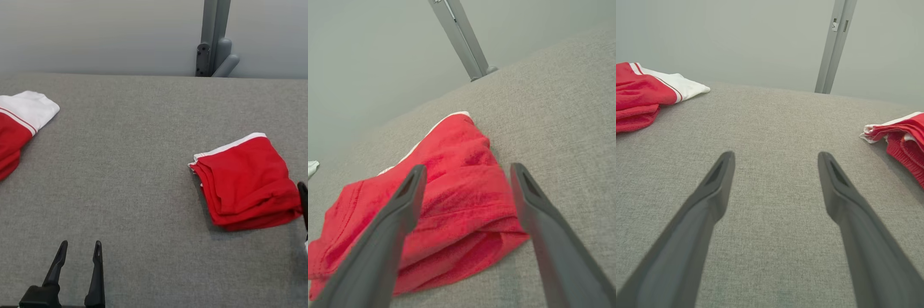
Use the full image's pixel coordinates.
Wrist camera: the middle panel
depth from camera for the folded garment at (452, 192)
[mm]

It's about 139 millimetres away.

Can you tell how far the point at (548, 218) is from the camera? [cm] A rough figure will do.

Roughly 7 centimetres from the viewpoint.

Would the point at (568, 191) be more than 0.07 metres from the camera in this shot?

Yes.

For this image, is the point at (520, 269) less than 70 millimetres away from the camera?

No.

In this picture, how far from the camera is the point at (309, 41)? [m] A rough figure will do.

I'd say 0.64 metres.

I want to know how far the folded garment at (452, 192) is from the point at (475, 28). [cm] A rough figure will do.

61 centimetres

